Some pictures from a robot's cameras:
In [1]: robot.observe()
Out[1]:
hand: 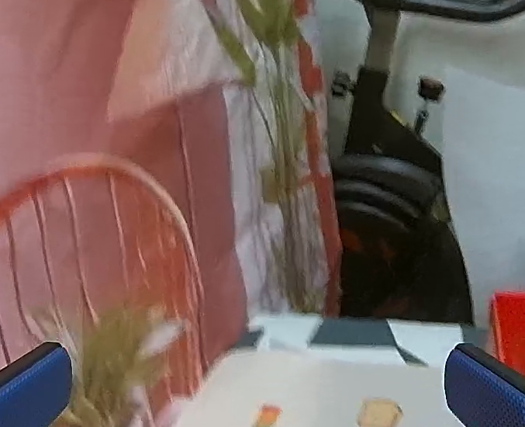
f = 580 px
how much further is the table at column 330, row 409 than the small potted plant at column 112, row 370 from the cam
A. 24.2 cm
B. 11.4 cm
B. 11.4 cm

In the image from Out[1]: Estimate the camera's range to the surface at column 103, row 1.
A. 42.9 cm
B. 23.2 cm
A. 42.9 cm

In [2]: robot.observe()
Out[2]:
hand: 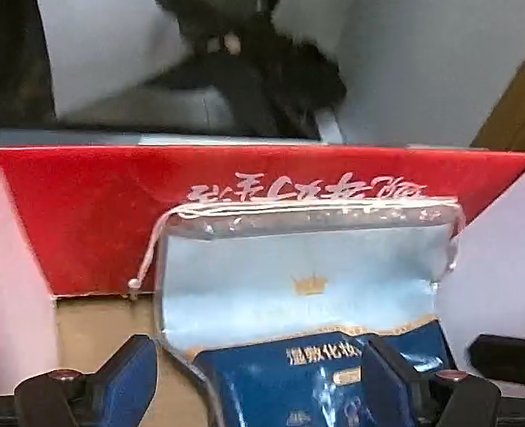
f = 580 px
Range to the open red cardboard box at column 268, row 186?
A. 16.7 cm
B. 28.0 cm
B. 28.0 cm

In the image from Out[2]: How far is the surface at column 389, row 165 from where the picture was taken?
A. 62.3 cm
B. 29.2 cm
B. 29.2 cm

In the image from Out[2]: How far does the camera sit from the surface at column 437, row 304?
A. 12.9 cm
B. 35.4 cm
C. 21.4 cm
B. 35.4 cm

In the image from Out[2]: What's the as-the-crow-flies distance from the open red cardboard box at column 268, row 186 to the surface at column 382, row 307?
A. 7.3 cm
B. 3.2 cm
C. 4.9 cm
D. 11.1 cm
D. 11.1 cm

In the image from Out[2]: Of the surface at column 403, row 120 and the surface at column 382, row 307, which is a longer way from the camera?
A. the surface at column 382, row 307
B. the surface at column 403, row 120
B. the surface at column 403, row 120

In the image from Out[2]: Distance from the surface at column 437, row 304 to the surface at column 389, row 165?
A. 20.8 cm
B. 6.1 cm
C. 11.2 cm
C. 11.2 cm

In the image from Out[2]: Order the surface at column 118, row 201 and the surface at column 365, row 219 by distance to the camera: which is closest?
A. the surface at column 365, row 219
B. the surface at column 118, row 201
B. the surface at column 118, row 201

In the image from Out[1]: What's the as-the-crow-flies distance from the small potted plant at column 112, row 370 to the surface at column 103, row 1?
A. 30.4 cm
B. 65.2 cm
A. 30.4 cm

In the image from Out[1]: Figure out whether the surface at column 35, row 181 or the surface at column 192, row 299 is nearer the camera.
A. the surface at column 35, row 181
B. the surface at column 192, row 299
A. the surface at column 35, row 181

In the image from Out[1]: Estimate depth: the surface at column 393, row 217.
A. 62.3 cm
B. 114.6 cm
B. 114.6 cm

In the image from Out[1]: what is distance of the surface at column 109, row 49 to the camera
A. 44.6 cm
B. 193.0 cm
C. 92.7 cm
A. 44.6 cm

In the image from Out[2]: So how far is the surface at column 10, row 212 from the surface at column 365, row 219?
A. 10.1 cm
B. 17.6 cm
B. 17.6 cm

